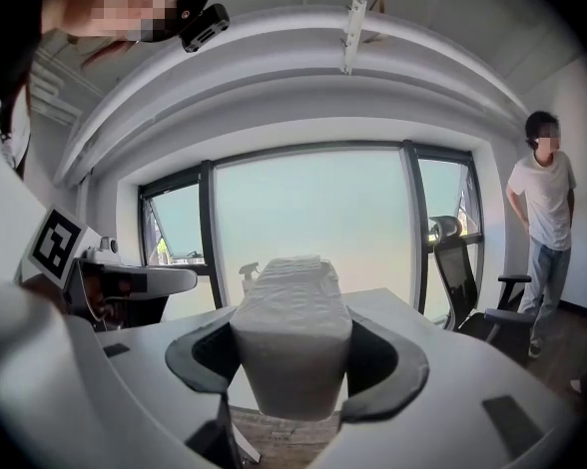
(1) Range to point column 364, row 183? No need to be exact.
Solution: approximately 103 cm
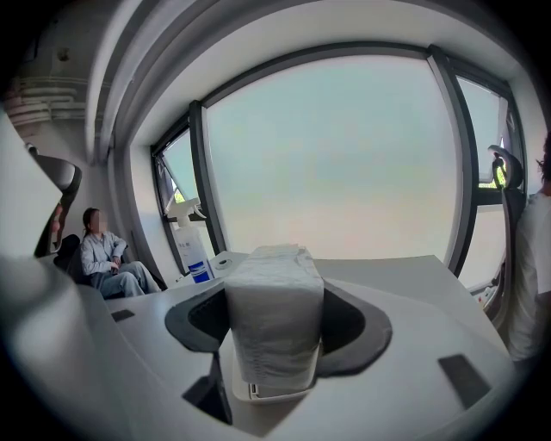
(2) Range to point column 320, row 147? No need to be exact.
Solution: approximately 58 cm
